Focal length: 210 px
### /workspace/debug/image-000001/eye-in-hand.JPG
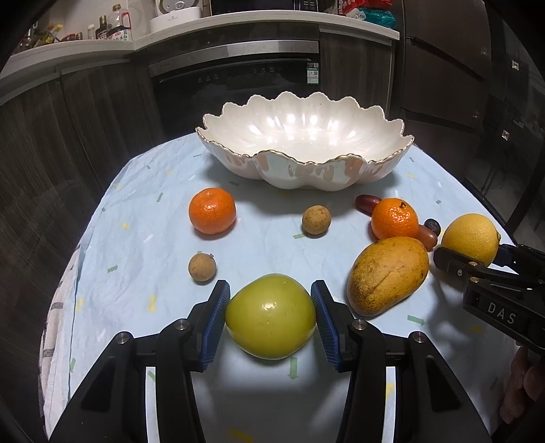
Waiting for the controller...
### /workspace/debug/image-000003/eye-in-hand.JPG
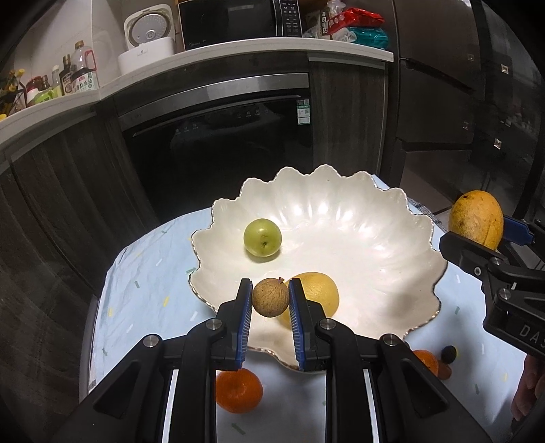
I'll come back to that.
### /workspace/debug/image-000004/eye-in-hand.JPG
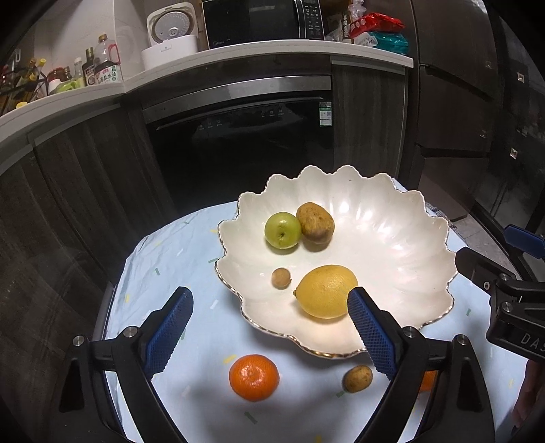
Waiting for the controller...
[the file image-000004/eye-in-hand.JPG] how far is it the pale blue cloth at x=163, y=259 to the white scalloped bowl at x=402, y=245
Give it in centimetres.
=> 35.8
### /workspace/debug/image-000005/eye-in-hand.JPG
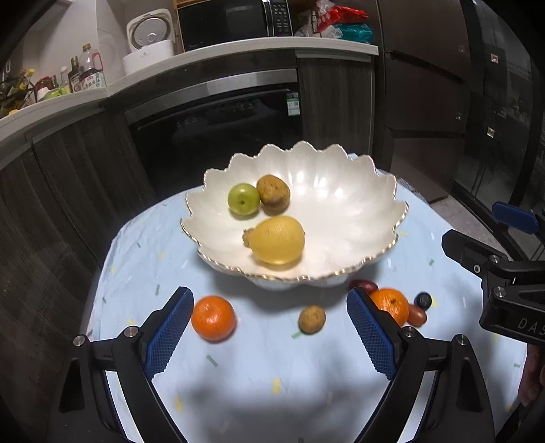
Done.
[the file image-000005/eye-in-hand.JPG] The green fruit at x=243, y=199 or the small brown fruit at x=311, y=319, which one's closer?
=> small brown fruit
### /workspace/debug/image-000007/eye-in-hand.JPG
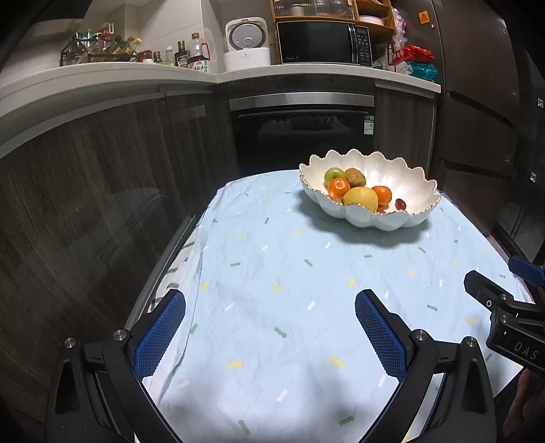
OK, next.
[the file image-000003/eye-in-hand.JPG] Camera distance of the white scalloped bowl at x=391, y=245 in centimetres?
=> 25.0
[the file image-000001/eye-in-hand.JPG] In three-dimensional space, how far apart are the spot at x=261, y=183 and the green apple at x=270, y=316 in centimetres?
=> 18.8
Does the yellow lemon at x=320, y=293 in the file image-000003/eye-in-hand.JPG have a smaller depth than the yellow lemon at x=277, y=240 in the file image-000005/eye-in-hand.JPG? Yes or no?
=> yes
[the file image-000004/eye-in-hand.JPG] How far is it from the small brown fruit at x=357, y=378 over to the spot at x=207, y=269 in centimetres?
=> 23.1
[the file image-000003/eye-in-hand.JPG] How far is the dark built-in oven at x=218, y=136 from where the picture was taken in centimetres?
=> 57.5
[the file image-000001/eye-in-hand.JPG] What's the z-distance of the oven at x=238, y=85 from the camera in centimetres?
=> 58.6
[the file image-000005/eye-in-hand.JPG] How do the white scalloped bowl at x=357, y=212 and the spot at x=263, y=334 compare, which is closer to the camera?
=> spot at x=263, y=334
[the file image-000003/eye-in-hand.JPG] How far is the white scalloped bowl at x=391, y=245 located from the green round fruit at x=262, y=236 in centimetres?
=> 17.5
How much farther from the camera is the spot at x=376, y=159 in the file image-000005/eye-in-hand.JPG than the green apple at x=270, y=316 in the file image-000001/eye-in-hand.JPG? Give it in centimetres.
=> 73.8
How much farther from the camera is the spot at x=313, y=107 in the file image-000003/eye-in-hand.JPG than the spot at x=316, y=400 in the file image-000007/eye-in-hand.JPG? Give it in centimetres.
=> 44.5
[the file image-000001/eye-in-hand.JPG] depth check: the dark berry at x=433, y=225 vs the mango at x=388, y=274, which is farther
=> dark berry
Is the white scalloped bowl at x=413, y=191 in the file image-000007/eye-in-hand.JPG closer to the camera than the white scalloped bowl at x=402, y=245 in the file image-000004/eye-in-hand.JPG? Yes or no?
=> no
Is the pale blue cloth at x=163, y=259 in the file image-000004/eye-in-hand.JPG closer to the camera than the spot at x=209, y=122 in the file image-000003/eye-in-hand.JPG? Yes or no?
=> yes
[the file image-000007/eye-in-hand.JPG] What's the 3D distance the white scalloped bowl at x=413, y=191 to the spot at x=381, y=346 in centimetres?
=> 42.2
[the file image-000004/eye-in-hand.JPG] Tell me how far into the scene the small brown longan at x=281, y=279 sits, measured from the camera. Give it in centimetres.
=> 23.5
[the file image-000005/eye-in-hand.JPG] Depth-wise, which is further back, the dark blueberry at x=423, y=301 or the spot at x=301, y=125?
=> spot at x=301, y=125
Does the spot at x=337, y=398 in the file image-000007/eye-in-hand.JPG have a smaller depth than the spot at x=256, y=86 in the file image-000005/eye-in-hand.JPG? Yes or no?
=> yes
